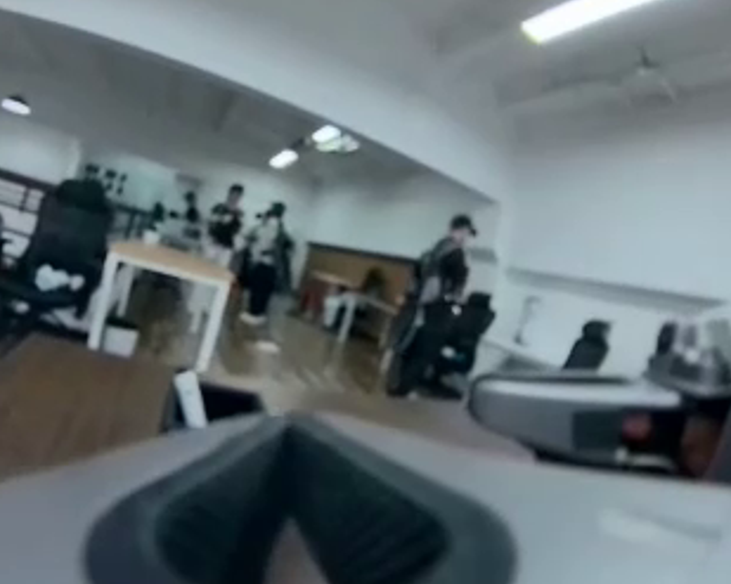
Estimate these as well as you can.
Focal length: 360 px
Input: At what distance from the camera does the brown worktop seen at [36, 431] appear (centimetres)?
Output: ~27 cm.
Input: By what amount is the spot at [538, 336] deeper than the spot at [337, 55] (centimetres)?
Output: ~84 cm.
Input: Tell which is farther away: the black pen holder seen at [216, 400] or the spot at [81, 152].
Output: The spot at [81, 152].
